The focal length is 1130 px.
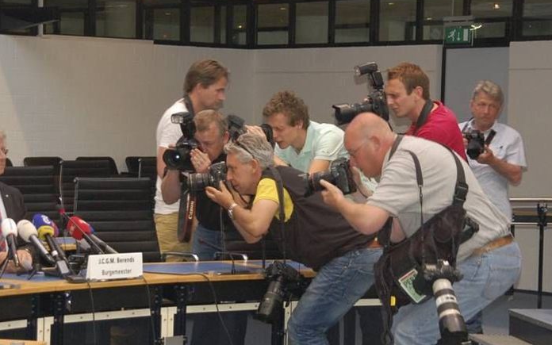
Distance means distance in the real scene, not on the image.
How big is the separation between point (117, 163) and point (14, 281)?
24.8 feet

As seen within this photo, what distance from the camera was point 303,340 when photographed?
524 cm

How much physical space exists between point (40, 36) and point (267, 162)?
7124 mm

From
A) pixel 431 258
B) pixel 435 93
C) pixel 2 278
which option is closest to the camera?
pixel 431 258

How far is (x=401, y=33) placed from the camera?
12.2 metres

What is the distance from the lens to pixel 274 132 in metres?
5.79

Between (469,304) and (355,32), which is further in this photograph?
(355,32)

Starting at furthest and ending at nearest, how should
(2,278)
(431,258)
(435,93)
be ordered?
(435,93) > (2,278) > (431,258)

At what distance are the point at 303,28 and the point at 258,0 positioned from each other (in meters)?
0.69

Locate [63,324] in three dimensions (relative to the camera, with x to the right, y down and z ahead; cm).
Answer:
(-91, 66, 485)

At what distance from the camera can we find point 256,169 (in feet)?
16.6

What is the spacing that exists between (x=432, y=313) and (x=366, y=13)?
860 centimetres

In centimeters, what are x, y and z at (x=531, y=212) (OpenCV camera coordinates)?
(219, 35, 975)

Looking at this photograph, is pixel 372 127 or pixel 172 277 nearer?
pixel 372 127

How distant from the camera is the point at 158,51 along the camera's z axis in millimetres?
12660

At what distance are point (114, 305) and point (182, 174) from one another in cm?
78

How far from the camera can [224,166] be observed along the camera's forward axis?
5179 millimetres

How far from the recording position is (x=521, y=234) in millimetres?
10883

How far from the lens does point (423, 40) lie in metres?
12.0

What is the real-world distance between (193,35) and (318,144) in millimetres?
7503

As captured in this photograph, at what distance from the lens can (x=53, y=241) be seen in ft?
16.2

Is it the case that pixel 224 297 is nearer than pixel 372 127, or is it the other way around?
pixel 372 127

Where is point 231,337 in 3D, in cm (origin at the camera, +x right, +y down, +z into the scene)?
(-21, 79, 543)
